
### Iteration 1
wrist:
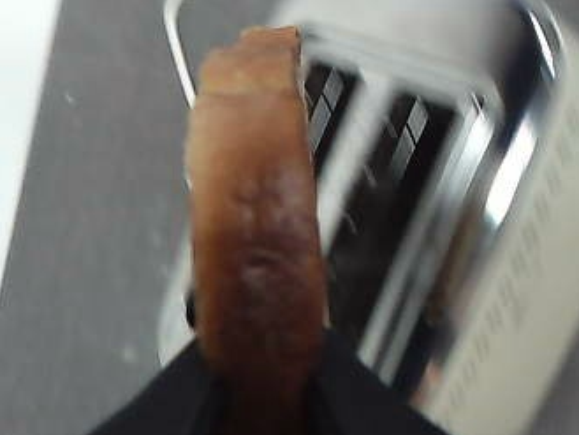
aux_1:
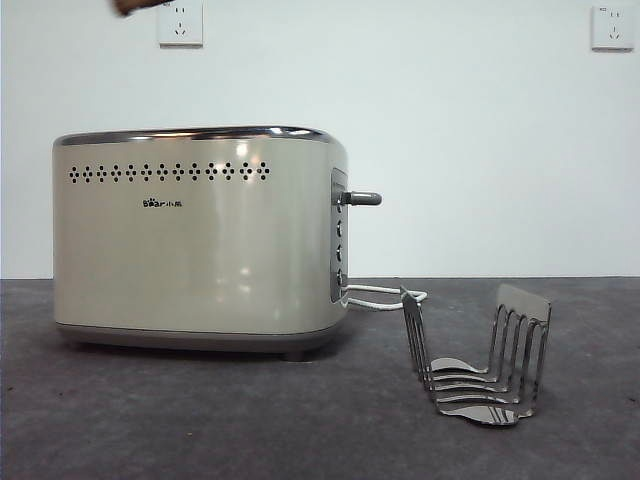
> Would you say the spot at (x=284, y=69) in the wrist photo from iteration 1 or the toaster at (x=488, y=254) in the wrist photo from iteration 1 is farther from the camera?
the toaster at (x=488, y=254) in the wrist photo from iteration 1
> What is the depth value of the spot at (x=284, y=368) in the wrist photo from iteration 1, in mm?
about 104 mm

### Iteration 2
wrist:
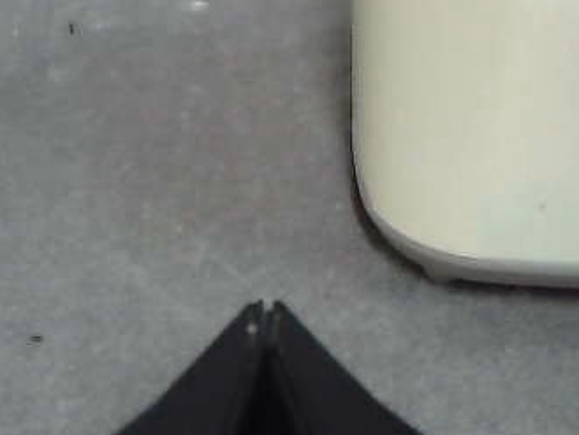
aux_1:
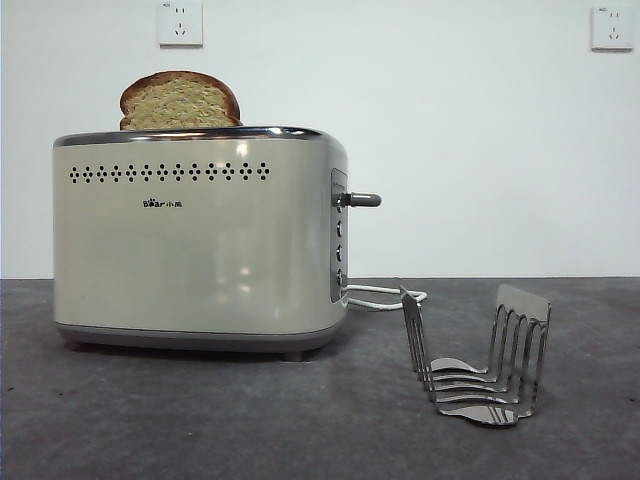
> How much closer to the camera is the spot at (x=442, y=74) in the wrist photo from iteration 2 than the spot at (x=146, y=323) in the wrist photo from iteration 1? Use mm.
472 mm
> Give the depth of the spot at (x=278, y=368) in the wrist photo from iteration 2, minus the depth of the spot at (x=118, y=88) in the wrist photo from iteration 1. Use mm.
-634 mm
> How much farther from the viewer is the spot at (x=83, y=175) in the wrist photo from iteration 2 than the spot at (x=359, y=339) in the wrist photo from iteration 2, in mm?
about 78 mm
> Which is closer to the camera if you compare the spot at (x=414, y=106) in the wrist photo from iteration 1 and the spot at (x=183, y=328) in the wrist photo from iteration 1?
the spot at (x=414, y=106) in the wrist photo from iteration 1
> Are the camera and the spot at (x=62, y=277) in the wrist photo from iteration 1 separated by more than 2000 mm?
nope
